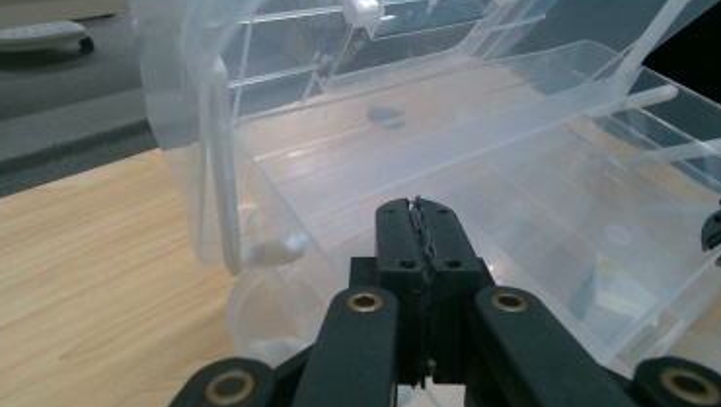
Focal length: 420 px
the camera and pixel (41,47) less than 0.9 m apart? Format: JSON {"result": false}
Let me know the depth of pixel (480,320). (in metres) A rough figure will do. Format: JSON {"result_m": 0.07}
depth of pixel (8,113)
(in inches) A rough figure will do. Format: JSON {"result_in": 53}
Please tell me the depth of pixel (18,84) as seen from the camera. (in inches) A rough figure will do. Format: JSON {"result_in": 57}
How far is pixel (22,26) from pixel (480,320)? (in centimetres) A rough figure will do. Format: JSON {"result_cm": 203}
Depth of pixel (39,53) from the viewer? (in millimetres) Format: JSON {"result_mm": 1597}
